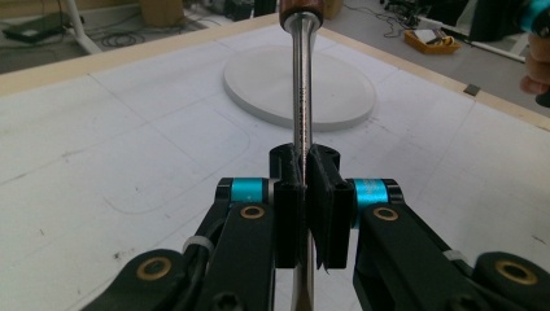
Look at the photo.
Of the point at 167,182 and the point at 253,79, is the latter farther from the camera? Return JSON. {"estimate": true}
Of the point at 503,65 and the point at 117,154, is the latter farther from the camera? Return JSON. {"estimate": false}
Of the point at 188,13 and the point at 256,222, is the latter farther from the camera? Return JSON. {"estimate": false}
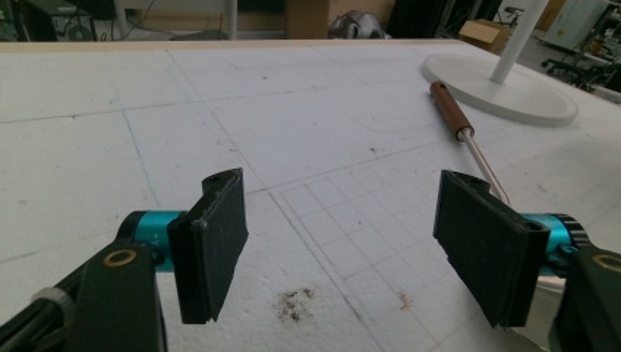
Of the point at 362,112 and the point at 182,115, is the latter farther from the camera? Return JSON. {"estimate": false}
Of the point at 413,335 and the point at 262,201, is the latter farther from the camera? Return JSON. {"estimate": true}
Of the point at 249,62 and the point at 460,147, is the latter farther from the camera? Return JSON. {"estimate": false}
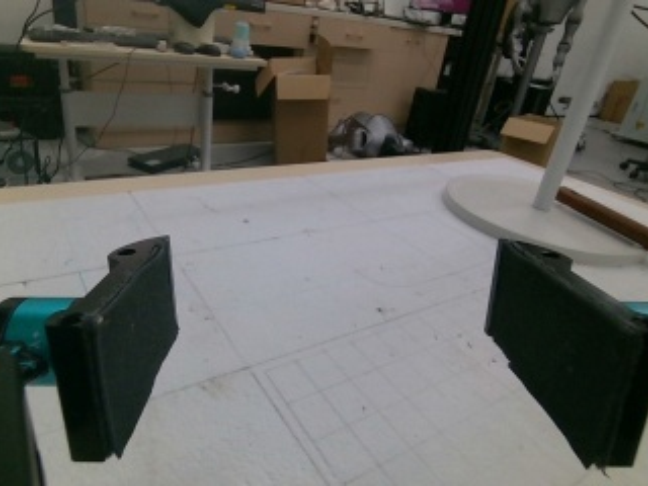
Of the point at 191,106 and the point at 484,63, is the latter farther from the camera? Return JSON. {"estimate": false}
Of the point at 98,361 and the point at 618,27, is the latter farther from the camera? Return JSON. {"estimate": true}
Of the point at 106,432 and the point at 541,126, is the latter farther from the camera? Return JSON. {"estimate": true}
